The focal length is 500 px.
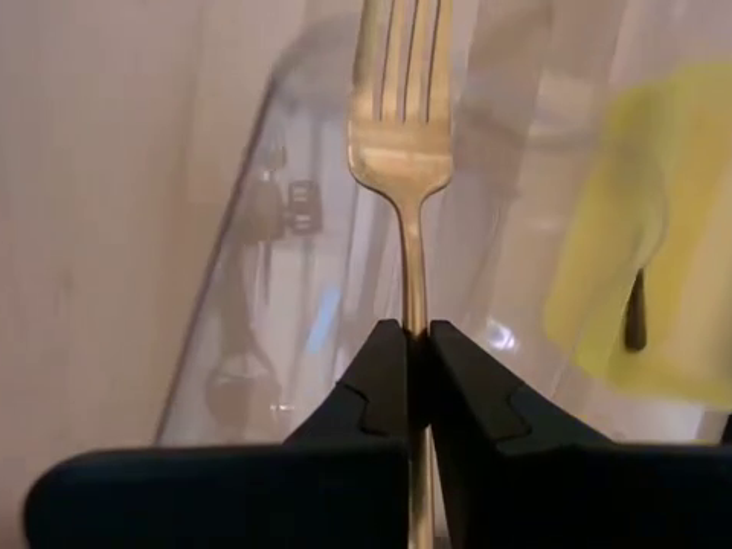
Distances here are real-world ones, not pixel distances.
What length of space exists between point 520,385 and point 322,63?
0.222 m

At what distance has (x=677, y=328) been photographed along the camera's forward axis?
357mm

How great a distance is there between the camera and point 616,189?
317 mm

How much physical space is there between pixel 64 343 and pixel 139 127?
0.374ft

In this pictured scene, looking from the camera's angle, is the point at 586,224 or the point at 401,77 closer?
the point at 401,77

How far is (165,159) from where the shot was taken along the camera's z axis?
0.242m

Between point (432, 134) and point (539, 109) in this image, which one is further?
point (539, 109)

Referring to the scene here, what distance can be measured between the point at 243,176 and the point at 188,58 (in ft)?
0.198

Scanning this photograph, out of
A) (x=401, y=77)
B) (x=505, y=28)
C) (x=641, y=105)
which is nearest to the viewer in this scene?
(x=401, y=77)

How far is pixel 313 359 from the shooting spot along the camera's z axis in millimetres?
283

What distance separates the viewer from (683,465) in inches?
1.37

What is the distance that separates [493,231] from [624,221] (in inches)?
3.81

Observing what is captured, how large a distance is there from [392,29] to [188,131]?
0.170 m

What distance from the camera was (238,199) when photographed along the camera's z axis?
255mm

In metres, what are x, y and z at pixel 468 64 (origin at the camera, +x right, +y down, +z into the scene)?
(0.057, -0.117, 0.275)

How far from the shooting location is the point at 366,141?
10.1cm

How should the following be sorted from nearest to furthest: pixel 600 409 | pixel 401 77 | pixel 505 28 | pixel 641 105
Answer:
pixel 401 77 < pixel 505 28 < pixel 641 105 < pixel 600 409

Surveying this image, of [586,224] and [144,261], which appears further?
[586,224]

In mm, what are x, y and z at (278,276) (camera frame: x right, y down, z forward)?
(-48, 1, 268)

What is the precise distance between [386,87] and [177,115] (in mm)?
173

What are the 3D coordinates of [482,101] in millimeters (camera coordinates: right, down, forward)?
(66, -98, 281)

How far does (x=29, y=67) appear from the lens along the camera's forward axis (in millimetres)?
220

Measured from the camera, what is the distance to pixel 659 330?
35.3 centimetres
